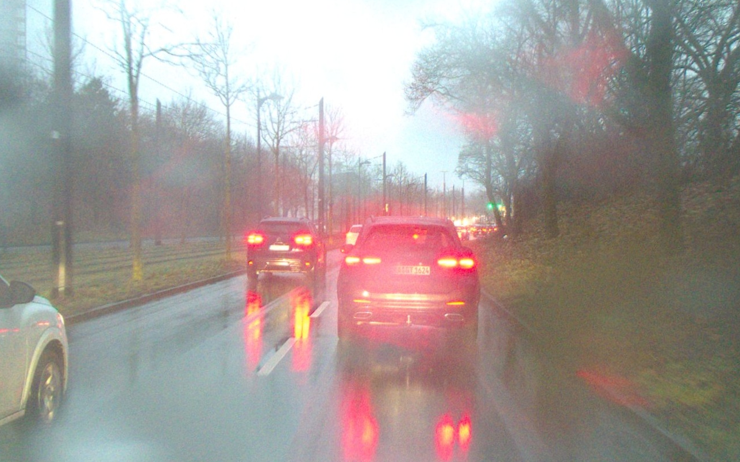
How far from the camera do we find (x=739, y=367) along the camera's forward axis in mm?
7977

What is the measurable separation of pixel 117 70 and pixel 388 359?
39.2ft

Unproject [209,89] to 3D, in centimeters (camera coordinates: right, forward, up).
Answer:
(-539, 3155, 457)

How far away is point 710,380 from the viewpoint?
25.2 feet

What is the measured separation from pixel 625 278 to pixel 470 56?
15260mm

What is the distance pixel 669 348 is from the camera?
30.9ft

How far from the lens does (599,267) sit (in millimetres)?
17643

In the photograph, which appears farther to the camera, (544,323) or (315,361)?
(544,323)

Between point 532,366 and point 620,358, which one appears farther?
point 532,366

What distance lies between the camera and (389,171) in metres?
11.2

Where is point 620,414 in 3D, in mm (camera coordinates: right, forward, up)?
(2105, 7731, -1468)

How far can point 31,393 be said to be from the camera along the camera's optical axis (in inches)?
226

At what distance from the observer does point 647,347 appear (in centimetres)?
954

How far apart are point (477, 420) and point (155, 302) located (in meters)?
8.24

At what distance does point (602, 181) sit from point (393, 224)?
19.6 meters

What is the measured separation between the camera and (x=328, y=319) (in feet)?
36.4

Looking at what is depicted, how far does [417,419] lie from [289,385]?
158 centimetres

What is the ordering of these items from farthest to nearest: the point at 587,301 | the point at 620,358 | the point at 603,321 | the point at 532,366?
the point at 587,301, the point at 603,321, the point at 532,366, the point at 620,358

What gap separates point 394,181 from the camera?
11.2 metres

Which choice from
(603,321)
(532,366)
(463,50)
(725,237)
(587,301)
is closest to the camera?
(532,366)

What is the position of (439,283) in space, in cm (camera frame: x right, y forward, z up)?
(84, 1120, -61)

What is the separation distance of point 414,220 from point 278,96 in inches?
1213

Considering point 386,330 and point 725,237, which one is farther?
point 725,237
